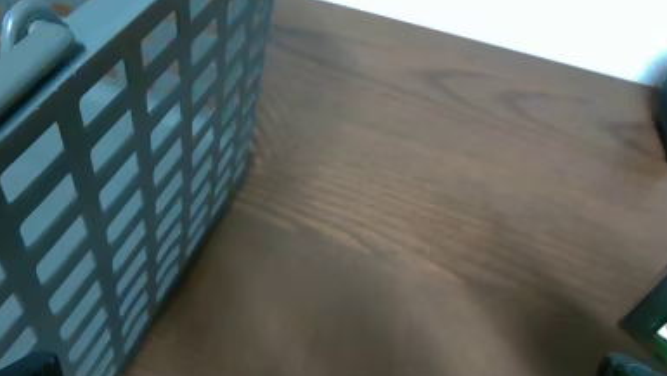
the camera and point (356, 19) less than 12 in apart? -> no
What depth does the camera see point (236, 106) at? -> approximately 13.3 in
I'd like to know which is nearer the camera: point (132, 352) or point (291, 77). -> point (132, 352)
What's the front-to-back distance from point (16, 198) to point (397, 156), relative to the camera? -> approximately 14.0 in
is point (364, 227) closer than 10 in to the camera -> no
